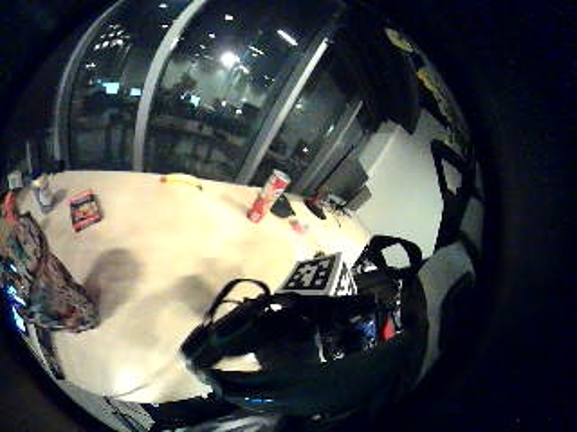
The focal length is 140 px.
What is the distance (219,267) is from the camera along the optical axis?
43.5 centimetres

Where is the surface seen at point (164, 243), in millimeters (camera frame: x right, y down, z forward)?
(-248, 72, 384)

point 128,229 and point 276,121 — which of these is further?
point 276,121

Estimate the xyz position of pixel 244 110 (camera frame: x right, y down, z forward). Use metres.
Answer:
(-0.021, -0.818, 0.875)

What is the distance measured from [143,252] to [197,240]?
18.1 cm

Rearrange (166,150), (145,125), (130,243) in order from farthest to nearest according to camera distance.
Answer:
(166,150) > (145,125) > (130,243)

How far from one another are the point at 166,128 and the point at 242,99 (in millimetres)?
565

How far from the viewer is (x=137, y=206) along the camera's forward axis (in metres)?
0.41

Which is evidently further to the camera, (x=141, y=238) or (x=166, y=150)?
(x=166, y=150)

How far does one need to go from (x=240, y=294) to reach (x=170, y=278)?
0.700 feet

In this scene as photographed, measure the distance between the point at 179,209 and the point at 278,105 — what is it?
110.0 centimetres

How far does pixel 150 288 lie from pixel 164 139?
3.128 ft

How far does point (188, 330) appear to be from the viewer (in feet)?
0.84

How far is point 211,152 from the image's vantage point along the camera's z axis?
1.04 m

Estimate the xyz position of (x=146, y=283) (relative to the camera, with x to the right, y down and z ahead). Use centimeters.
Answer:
(-24.8, 15.8, 28.1)

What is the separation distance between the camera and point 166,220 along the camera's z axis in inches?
17.50

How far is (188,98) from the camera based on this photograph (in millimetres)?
658

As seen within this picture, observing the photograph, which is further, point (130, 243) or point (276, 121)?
point (276, 121)

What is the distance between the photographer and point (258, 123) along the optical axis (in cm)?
99.7

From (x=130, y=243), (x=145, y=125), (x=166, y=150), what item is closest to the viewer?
(x=130, y=243)

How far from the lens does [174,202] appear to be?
1.700 ft

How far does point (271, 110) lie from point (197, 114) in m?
0.59

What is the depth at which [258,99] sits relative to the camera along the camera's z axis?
84.0cm
